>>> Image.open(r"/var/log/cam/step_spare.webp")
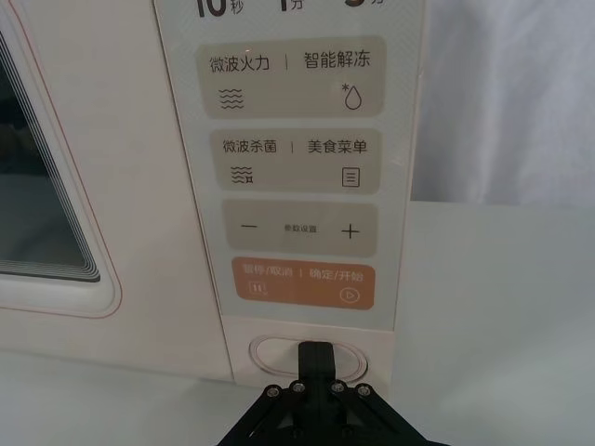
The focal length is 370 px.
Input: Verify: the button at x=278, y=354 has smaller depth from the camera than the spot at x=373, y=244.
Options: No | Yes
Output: No
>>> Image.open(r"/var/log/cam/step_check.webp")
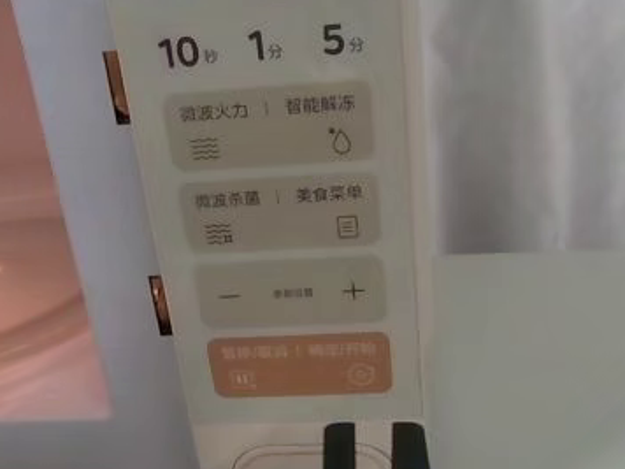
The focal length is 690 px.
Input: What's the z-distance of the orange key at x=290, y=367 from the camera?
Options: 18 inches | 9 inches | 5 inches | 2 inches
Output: 9 inches
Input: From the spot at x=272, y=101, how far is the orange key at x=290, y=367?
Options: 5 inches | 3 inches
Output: 3 inches
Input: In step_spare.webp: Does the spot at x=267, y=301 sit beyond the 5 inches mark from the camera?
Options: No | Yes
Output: Yes
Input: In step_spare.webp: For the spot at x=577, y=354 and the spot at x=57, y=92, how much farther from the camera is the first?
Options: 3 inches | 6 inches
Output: 3 inches
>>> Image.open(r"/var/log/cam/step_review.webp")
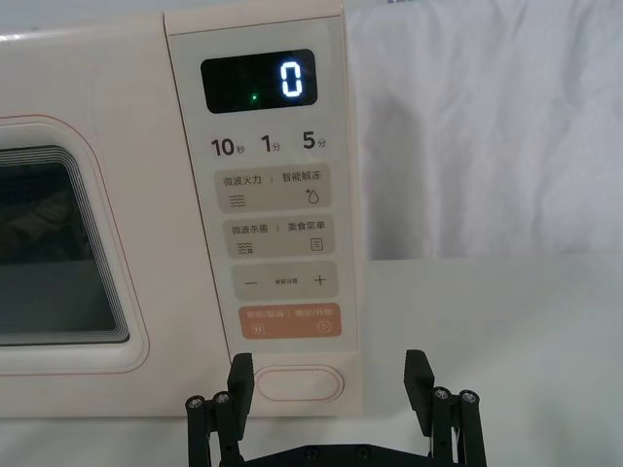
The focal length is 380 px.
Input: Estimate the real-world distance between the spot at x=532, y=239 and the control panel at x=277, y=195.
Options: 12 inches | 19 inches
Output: 19 inches
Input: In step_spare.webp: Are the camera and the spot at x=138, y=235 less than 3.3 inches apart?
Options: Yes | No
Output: No
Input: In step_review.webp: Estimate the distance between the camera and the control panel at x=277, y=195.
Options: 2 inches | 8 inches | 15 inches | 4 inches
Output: 8 inches
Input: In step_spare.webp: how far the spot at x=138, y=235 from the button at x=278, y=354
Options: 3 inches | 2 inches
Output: 3 inches
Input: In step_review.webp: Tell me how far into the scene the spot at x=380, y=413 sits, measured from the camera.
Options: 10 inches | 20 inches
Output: 10 inches
